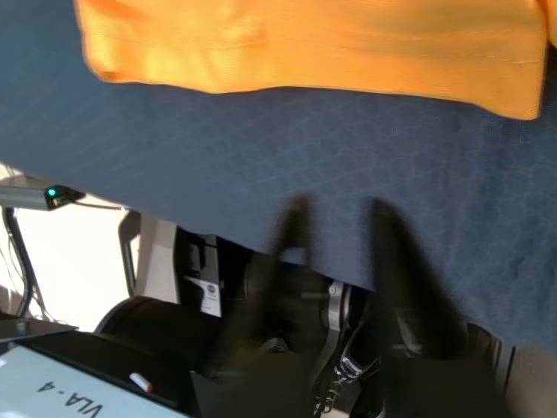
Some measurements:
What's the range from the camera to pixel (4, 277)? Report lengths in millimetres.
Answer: Approximately 1439mm.
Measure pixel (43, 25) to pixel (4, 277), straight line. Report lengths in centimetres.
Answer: Approximately 144.7cm.
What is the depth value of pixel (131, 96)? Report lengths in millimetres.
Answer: Approximately 202mm.
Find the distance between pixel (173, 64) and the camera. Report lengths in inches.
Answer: Approximately 6.7in.
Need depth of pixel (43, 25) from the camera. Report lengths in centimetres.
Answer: Approximately 21.0cm.
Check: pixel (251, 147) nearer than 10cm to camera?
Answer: No.
